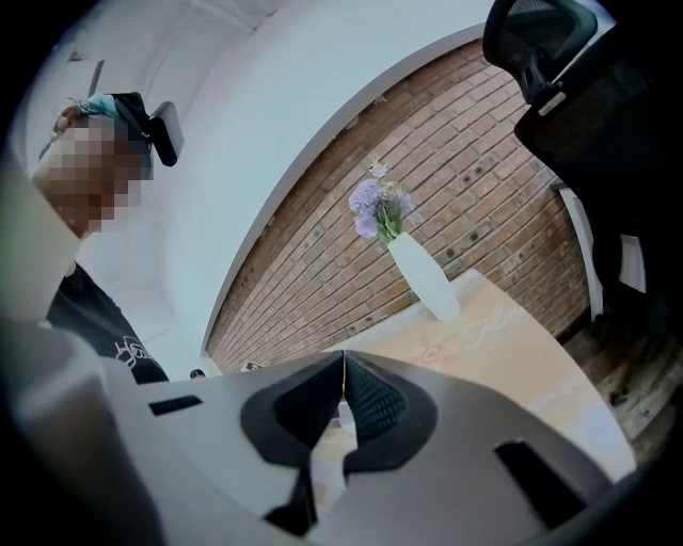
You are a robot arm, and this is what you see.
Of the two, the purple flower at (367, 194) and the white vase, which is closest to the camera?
The purple flower.
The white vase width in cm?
7.3 centimetres.
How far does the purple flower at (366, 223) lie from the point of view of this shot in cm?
29.3 centimetres.
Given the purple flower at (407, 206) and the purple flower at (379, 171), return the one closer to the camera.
The purple flower at (379, 171).
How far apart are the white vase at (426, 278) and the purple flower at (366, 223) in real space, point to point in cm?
16.2 centimetres.
